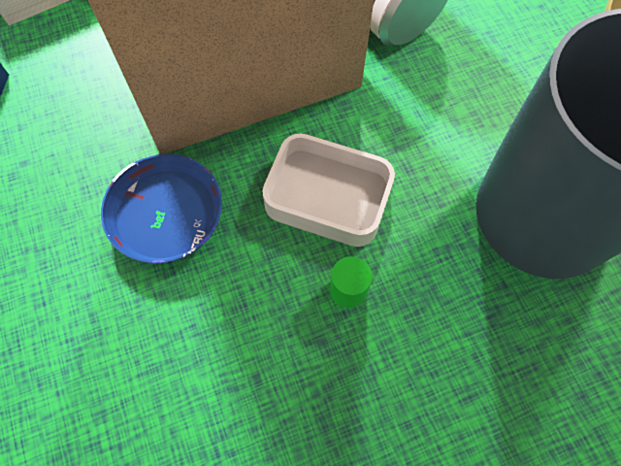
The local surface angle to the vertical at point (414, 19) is 0°.
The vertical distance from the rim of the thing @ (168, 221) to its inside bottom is 0.010m.
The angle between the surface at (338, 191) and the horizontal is 0°.
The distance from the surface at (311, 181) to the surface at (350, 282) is 0.083m.
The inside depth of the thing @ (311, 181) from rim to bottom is 0.016m.
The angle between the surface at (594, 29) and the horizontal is 90°.
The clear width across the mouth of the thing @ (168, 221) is 0.072m.
